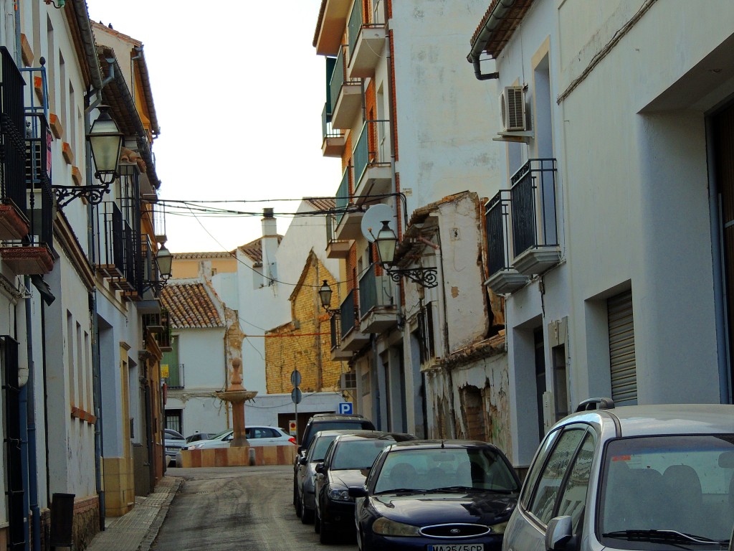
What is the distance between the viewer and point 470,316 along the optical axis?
2245cm

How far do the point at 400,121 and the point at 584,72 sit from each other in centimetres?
1504

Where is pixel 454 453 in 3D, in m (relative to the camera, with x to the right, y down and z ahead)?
(0.94, 1.91, 12.40)

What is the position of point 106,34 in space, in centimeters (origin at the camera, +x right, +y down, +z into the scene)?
(-685, -634, 3030)

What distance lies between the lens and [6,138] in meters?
9.27

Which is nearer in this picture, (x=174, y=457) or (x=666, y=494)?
(x=666, y=494)

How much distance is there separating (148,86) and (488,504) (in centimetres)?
2297

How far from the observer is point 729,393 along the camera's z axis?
10.8 m

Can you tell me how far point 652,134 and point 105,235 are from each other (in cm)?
1057

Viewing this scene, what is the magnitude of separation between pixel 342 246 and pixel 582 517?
1250 inches

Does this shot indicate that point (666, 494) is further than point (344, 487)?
No

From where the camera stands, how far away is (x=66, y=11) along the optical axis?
1639 centimetres

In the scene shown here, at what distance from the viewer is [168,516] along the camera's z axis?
21.6 m

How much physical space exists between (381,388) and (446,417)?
1021cm

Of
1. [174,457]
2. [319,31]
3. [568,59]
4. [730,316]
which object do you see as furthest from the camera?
[174,457]

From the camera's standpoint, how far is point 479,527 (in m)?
10.6

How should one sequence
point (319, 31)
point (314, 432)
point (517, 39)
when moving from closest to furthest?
point (517, 39) → point (314, 432) → point (319, 31)

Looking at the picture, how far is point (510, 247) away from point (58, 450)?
6607mm

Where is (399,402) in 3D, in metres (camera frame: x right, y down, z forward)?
(0.88, 3.41, 31.08)

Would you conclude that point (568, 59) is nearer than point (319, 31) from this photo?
Yes

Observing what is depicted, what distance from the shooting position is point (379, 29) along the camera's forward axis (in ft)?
91.7

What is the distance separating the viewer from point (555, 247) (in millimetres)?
13945

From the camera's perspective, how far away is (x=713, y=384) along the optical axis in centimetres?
1080
